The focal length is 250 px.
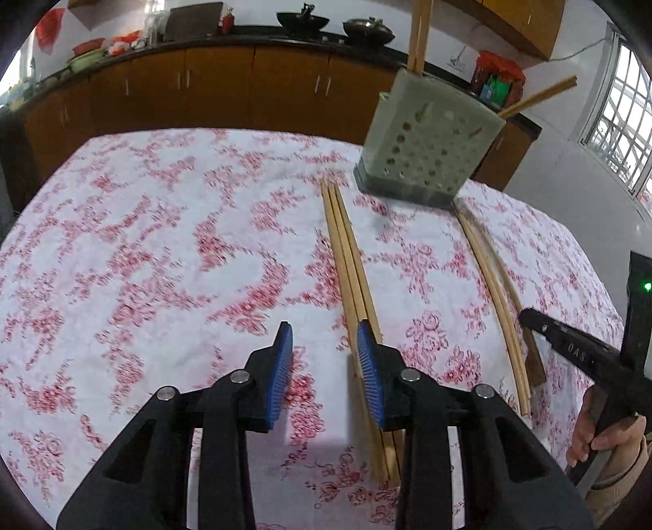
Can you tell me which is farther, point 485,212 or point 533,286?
point 485,212

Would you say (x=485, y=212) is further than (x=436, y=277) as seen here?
Yes

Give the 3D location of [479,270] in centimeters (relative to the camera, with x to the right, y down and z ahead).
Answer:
(16.8, 0.6, 23.8)

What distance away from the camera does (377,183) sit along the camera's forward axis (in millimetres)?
265

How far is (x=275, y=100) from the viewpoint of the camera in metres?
1.12

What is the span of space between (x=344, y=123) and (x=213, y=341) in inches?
55.45

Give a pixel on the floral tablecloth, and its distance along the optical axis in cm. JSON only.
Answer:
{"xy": [171, 245], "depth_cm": 17.2}

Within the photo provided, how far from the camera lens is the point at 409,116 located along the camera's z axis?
0.20 meters

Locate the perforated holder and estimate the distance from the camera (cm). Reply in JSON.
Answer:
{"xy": [428, 151], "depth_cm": 23.0}

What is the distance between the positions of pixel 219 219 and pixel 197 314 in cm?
9.0

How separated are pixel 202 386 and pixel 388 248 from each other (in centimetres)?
18.4

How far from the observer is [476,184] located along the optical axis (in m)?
0.40

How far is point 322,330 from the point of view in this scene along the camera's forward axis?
16.0cm

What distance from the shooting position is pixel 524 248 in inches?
12.13

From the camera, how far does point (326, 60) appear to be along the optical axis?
956 mm

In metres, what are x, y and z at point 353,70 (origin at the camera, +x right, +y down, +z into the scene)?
(0.148, -1.000, 1.004)

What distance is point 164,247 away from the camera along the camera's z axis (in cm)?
16.9

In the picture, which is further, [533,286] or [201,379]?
[533,286]

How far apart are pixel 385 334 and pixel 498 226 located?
0.29 meters

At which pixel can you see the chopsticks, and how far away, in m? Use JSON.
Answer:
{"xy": [351, 269], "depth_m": 0.191}
